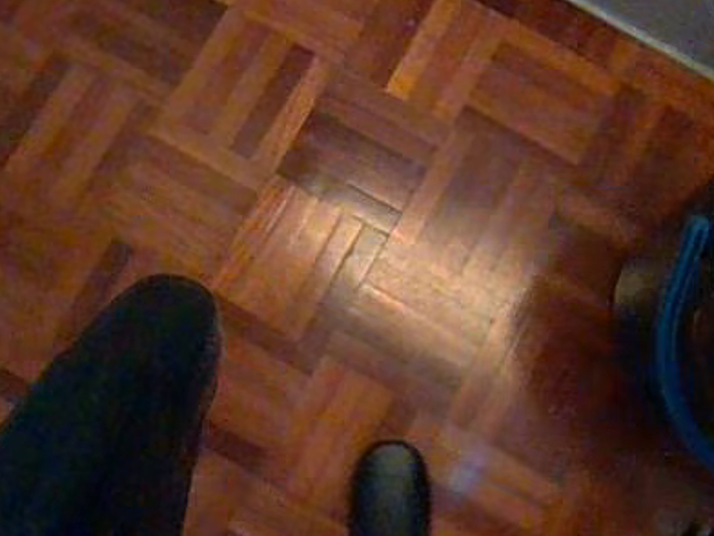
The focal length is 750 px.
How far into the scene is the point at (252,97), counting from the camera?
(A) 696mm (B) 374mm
(A) 696mm
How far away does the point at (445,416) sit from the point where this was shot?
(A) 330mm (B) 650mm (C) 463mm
(B) 650mm
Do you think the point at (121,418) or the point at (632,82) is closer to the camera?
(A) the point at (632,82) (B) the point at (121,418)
(B) the point at (121,418)
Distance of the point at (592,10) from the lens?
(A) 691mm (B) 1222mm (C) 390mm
(A) 691mm
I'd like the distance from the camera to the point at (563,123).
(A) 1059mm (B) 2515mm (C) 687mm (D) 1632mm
(C) 687mm
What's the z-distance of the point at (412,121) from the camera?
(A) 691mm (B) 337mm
(A) 691mm
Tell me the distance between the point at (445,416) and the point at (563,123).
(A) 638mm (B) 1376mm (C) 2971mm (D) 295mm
(D) 295mm
